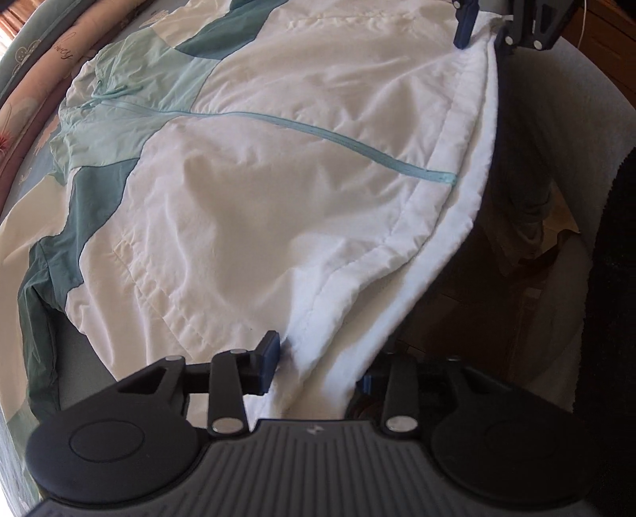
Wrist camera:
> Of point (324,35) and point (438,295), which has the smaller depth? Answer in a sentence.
It's point (324,35).
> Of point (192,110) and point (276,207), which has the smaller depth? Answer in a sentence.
It's point (276,207).
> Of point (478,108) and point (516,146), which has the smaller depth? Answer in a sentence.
It's point (478,108).
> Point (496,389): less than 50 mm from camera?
No
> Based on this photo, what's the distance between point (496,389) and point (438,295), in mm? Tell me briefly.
Roughly 606 mm in a straight line.
